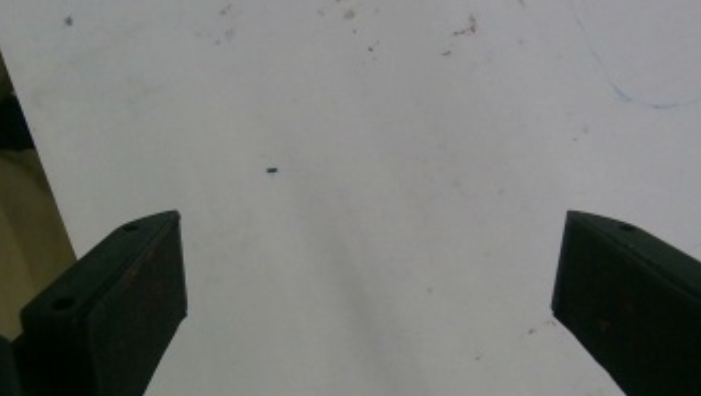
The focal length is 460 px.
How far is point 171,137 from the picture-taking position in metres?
0.243

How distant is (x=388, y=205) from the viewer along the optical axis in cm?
24.6

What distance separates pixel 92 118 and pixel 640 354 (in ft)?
0.846

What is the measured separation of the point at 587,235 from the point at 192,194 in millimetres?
199

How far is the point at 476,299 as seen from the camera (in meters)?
0.244

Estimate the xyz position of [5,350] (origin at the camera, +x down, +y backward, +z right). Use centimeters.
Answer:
(2.1, -6.0, -4.7)

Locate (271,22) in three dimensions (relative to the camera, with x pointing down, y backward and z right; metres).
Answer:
(-0.096, -0.253, -0.043)

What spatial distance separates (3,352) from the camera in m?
0.060

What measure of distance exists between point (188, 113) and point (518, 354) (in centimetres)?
21.5

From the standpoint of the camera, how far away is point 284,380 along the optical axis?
0.234 meters

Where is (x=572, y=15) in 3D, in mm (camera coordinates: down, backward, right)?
(-100, -263, 122)

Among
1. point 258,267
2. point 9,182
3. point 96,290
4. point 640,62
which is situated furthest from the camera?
point 9,182

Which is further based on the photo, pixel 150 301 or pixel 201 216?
pixel 201 216

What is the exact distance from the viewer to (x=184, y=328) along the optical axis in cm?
23.4

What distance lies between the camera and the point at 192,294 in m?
0.236

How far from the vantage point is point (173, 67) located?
0.247 metres

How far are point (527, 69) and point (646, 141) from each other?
0.247 feet

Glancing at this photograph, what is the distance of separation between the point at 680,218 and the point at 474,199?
112 millimetres

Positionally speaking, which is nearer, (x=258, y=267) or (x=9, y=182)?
(x=258, y=267)

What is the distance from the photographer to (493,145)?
253 millimetres

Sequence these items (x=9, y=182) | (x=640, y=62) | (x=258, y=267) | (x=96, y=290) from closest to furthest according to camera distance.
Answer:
(x=96, y=290)
(x=258, y=267)
(x=640, y=62)
(x=9, y=182)

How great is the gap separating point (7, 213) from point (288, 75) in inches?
10.17
